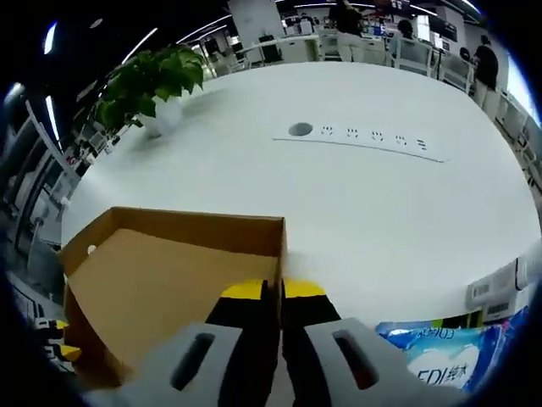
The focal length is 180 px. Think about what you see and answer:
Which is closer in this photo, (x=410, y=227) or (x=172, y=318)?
(x=172, y=318)

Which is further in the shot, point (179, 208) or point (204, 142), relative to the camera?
point (204, 142)

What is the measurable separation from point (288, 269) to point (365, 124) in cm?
27.6

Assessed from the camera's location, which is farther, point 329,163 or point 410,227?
point 329,163

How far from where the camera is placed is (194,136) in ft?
1.280

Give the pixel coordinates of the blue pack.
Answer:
(440, 348)

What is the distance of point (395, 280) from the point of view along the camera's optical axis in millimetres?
132

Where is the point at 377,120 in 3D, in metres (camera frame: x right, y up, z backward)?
(0.199, 0.150, -0.270)

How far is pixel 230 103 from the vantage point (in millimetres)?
461

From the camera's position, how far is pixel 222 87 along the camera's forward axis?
608 millimetres

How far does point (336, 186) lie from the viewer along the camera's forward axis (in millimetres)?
211

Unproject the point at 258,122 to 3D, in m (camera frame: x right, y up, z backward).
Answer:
(-0.027, 0.161, -0.343)

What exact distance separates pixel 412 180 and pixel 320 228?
151mm

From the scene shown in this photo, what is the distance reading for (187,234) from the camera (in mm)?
181

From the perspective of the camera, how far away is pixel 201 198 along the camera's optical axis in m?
0.255

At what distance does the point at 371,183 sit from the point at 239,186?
17.9 cm

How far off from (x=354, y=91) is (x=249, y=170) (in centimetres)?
35.1

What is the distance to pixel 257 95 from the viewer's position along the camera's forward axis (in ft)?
1.463
